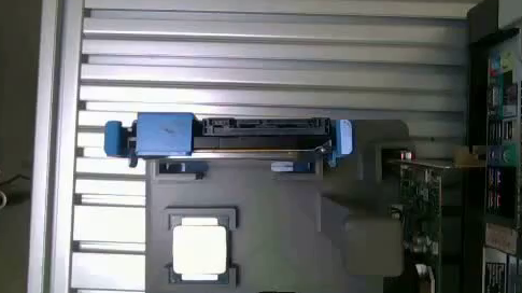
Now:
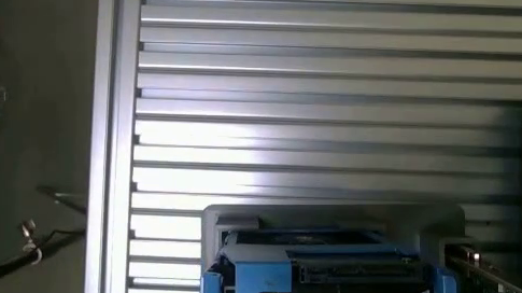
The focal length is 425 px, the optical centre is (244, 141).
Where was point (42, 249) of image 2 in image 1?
[7, 194]
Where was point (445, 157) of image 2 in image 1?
[389, 74]
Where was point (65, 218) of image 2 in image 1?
hidden
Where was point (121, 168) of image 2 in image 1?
[68, 87]
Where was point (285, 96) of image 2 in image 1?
[230, 15]
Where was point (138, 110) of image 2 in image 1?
[85, 30]
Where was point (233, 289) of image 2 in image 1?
[134, 140]
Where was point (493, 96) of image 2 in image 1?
[437, 14]
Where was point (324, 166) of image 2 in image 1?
[269, 83]
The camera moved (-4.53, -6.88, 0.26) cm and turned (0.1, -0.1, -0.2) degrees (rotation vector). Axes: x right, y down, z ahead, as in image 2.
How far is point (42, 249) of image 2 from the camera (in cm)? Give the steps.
Same point in image 1: (7, 194)
Lens distortion: small
With the camera's turn undone = (7, 194) rotated by (-0.1, 0.1, 0.2) degrees = (8, 194)
Parallax in y = 194 - 249 = -55 px
Pixels from centre = 194 - 141 = 53 px
Depth = (focal length · move down - pixels from centre · move ahead) / parallax = (425 · (-6.88) - 53 · 0.26) / (-55) = (-2924 - 13.78) / (-55) = -2937.78 / (-55) = 53.4 cm
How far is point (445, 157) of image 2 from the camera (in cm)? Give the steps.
Same point in image 1: (389, 74)
Lens distortion: small
With the camera's turn undone = (389, 74) rotated by (-0.1, 0.1, 0.2) degrees = (390, 75)
Parallax in y = 75 - 157 = -82 px
Pixels from centre = 75 - 141 = -66 px
Depth = (focal length · move down - pixels from centre · move ahead) / parallax = (425 · (-6.88) - (-66) · 0.26) / (-82) = (-2924 - (-17.16)) / (-82) = -2906.84 / (-82) = 35.4 cm
